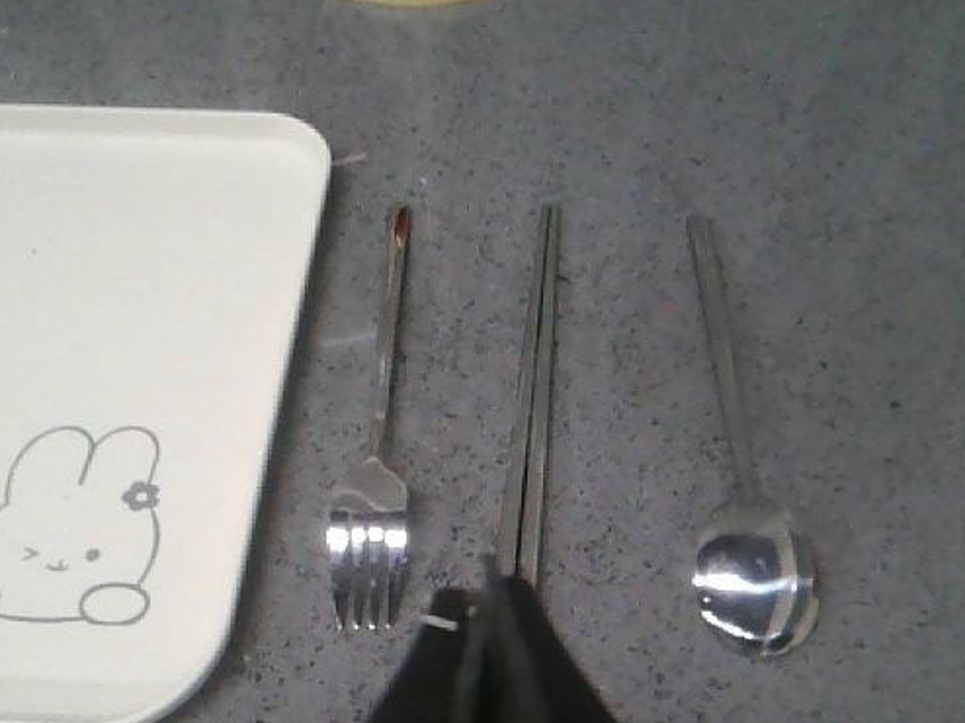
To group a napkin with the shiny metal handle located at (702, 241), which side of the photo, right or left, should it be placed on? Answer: right
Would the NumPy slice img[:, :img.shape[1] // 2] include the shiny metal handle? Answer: no
